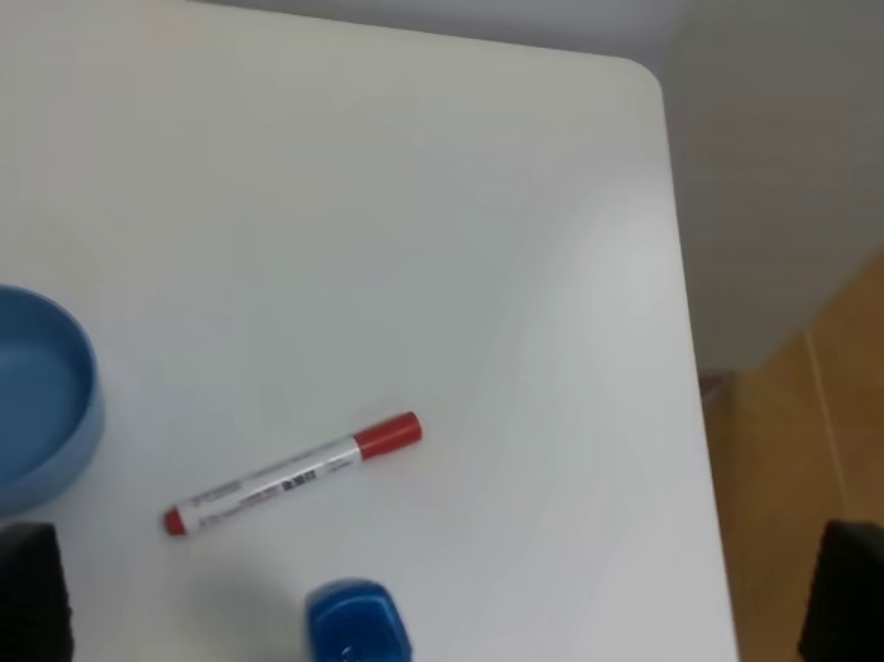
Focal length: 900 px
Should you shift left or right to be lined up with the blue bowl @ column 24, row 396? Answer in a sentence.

I'm going with left.

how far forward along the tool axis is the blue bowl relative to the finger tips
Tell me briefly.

334 millimeters.

